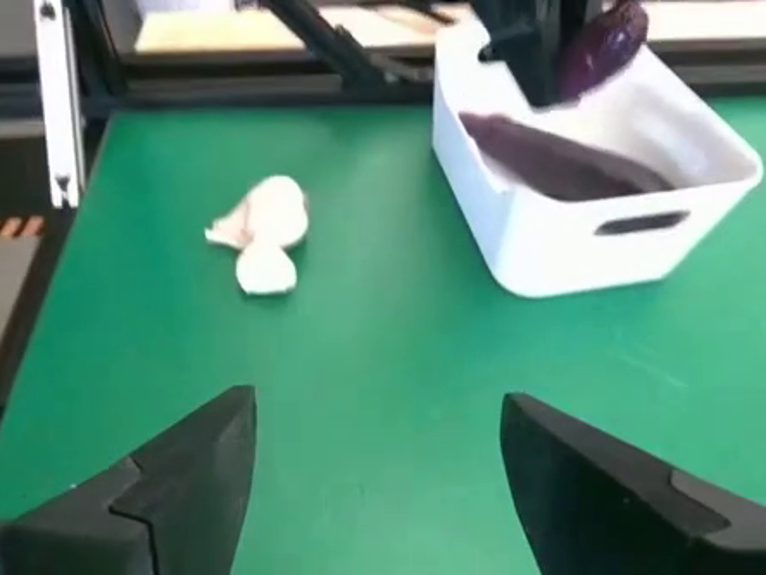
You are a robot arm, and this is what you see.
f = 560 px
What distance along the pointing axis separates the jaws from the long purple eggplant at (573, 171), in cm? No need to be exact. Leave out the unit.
28

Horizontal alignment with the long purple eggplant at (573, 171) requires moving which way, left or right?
right

